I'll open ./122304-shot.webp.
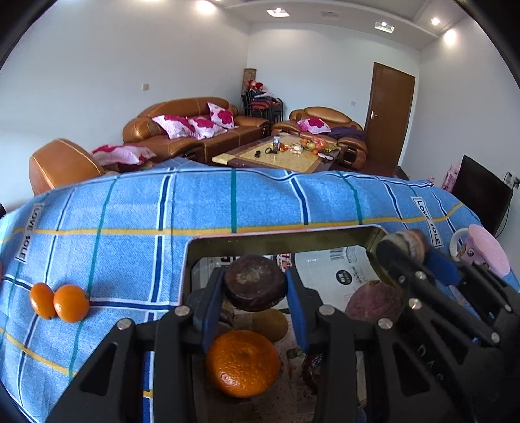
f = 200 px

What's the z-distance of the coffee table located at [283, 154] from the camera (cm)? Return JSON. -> {"result_cm": 149.9}
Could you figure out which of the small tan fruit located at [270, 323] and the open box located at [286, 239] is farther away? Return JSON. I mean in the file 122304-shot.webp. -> {"result": "open box"}
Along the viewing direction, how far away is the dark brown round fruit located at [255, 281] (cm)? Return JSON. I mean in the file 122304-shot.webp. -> {"result_cm": 10.8}
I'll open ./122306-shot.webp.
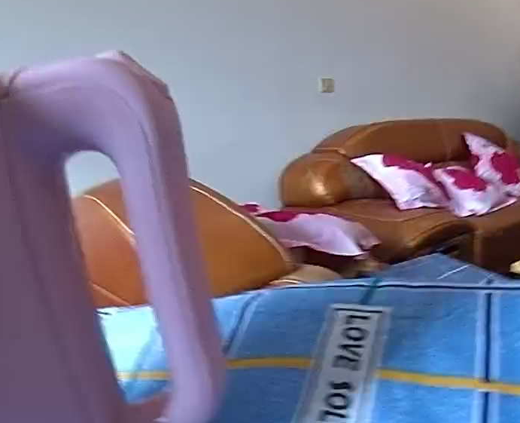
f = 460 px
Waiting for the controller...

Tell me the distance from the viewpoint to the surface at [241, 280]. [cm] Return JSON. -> {"result_cm": 90.2}
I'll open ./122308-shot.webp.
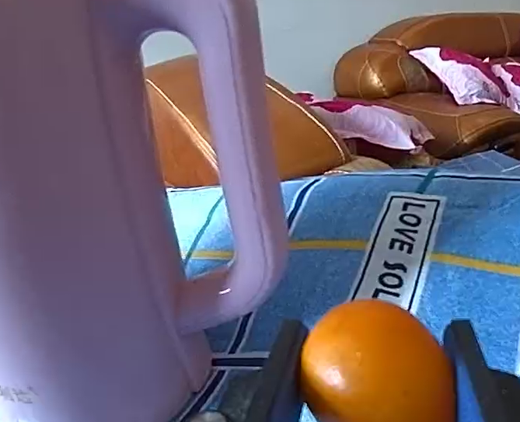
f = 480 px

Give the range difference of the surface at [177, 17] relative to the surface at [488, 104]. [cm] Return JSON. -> {"result_cm": -169.4}
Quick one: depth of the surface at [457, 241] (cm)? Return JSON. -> {"result_cm": 25.1}
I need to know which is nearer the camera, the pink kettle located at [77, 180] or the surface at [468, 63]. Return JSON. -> {"result": "pink kettle located at [77, 180]"}
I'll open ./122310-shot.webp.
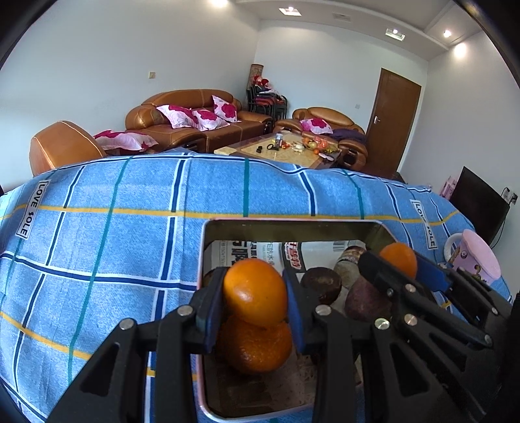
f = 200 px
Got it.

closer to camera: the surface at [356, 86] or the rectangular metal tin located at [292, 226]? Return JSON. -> {"result": "rectangular metal tin located at [292, 226]"}
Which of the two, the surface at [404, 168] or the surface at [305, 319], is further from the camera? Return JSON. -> {"result": "surface at [404, 168]"}
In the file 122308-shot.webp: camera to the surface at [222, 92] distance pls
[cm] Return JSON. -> {"result_cm": 17.2}
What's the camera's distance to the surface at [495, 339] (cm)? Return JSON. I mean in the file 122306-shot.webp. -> {"result_cm": 22.6}
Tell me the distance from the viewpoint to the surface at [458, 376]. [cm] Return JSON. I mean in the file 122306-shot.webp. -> {"result_cm": 21.3}
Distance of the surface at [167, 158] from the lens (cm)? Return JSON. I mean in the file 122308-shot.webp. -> {"result_cm": 111.0}
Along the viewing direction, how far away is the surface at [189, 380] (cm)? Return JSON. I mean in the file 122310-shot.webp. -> {"result_cm": 4.6}
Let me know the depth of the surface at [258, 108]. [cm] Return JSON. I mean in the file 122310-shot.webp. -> {"result_cm": 326.7}
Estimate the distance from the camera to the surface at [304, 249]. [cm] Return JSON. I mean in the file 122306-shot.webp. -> {"result_cm": 131.5}
